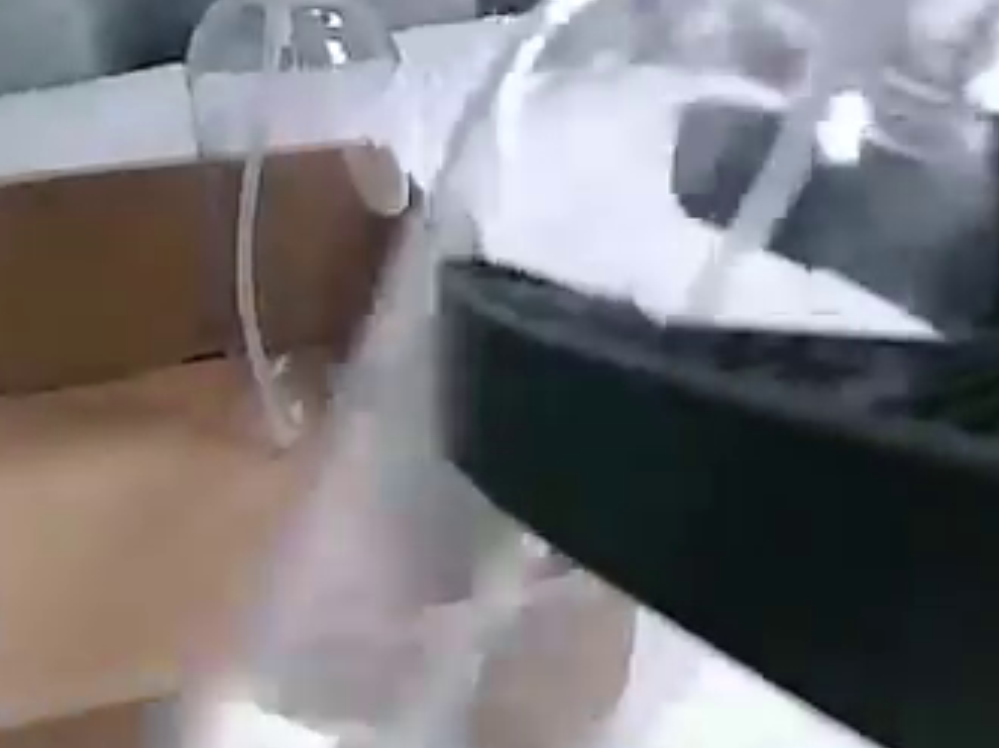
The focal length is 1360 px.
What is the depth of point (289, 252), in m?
0.323
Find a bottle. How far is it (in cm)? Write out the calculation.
Location: (292, 59)
Edges: (202, 147), (387, 118)
Span in the image = √((387 - 202)² + (147 - 118)²) = 187 px
True span ≈ 4.1 cm
Distance from the camera = focal length × true span / span in the image = 1360 × 4.1 / 187 = 29.8 cm
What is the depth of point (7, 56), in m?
0.446
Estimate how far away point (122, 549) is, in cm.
29.4
